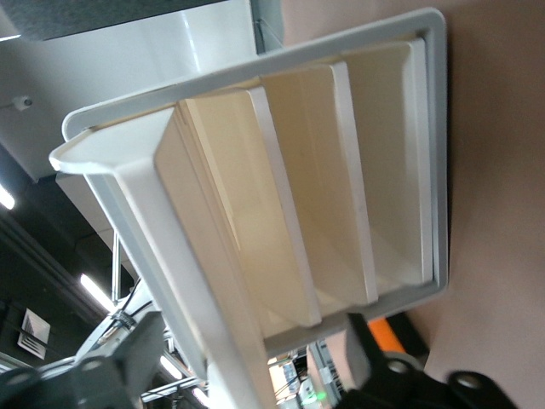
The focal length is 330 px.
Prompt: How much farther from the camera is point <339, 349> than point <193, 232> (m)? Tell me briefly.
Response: 0.929m more distance.

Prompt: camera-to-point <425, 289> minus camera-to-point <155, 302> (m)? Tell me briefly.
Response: Just about 0.100m.

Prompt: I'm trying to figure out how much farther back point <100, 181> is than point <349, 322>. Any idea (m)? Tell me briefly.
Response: 0.096m, approximately.

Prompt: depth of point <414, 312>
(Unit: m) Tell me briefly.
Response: About 0.466m from the camera.

